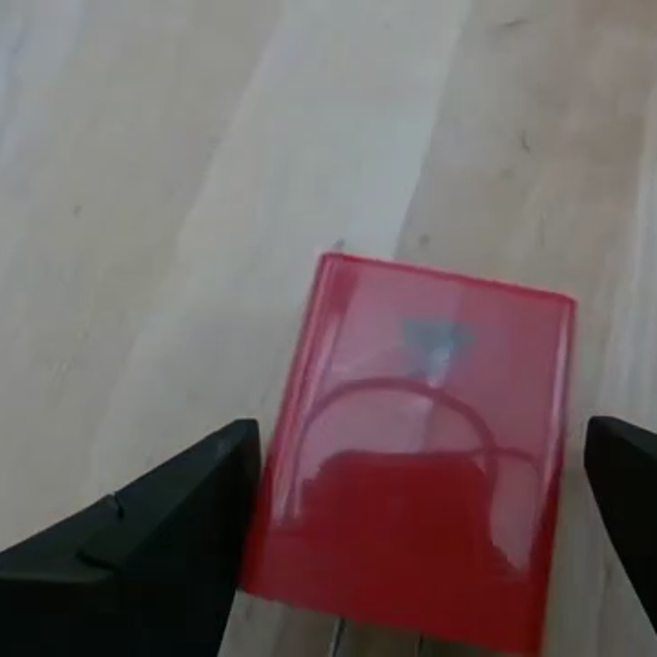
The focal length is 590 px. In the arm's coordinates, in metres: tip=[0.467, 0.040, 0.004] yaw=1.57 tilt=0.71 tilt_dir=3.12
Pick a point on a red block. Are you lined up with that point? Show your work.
Red block: at (415, 438)
Spot straight below the gripper: (420, 438)
Offset right in the picture: about -0.003 m
Offset up in the picture: about -0.004 m
Picture right, in the arm's axes = (cos(yaw), sin(yaw)) = (cos(1.57), sin(1.57)) = (0.001, 1.000)
Picture up, in the arm's axes = (-sin(yaw), cos(yaw)) = (-1.000, 0.001)
Move = offset right * picture right + offset up * picture up = -0.003 * (0.001, 1.000) + (-0.004) * (-1.000, 0.001) = (0.004, -0.003) m
Target = tip + move = (0.467, 0.040) + (0.004, -0.003) = (0.471, 0.037) m
Distance to move = sqrt(0.004^2 + (-0.003)^2) = 0.005 m
Lined up (within 0.02 m)? 0.005 < 0.02, so yes
